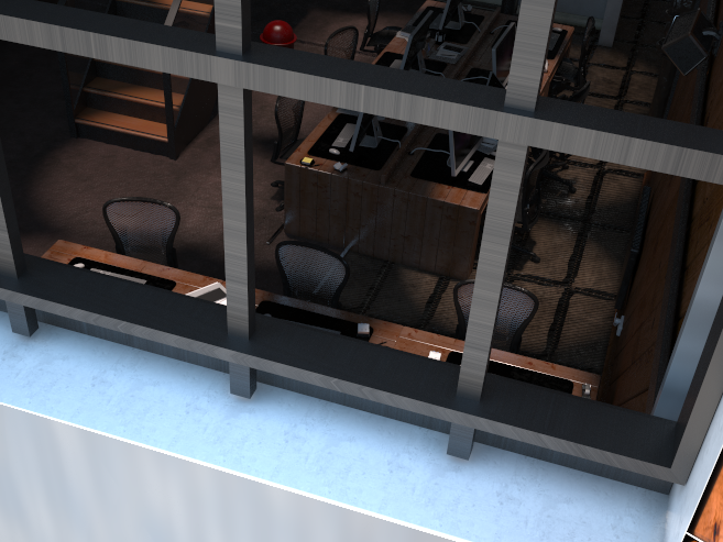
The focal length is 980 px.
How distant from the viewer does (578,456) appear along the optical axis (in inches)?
92.3

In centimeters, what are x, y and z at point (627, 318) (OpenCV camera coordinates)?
(195, 35, 721)

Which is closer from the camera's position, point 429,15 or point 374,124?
point 374,124

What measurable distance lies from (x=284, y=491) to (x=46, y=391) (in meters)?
1.04

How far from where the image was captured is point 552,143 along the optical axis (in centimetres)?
194

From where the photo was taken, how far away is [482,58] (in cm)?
1042

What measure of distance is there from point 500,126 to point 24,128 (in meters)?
9.17

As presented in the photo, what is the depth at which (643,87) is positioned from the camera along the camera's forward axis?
1179 cm

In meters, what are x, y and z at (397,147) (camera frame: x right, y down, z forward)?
(0.32, -1.10, 8.82)

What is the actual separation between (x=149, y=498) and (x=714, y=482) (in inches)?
91.9

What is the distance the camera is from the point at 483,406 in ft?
7.89

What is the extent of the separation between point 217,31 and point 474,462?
128cm

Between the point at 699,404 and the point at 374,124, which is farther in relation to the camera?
the point at 374,124

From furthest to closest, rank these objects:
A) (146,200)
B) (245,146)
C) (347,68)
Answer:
(146,200)
(245,146)
(347,68)

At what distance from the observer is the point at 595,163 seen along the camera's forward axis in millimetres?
10276

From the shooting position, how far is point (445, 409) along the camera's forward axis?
2.40m

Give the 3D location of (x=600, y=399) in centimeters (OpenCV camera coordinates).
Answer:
(178, 96, 729)

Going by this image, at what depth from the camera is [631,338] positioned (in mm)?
6228

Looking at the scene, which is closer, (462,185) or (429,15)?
(462,185)

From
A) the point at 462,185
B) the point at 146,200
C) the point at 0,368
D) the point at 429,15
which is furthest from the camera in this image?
the point at 429,15

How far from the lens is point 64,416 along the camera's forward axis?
2628mm

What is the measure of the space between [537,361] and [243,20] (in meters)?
4.90

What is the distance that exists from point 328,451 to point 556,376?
4130 millimetres
